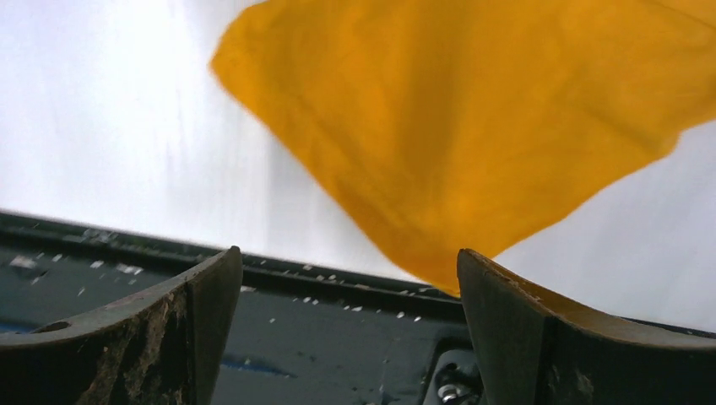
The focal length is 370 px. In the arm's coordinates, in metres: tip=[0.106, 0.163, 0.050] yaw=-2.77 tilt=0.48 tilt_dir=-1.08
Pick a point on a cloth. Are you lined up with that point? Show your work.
Cloth: pixel (463, 111)
Where the gripper would land: (355, 214)
Error right in the picture ≈ 0.049 m
Error up in the picture ≈ 0.052 m
Picture right, in the arm's axes = (cos(yaw), sin(yaw)) = (cos(-2.77), sin(-2.77)) = (-0.932, -0.363)
Picture up, in the arm's axes = (-sin(yaw), cos(yaw)) = (0.363, -0.932)
Move = error right · picture right + error up · picture up = 0.049 · (-0.932, -0.363) + 0.052 · (0.363, -0.932) = (-0.027, -0.066) m
New position = tip + move = (0.106, 0.163) + (-0.027, -0.066) = (0.079, 0.097) m
Distance to move = √((-0.027)² + (-0.066)²) = 0.071 m
Lined up (within 0.02 m)? 0.071 ≥ 0.02, so no
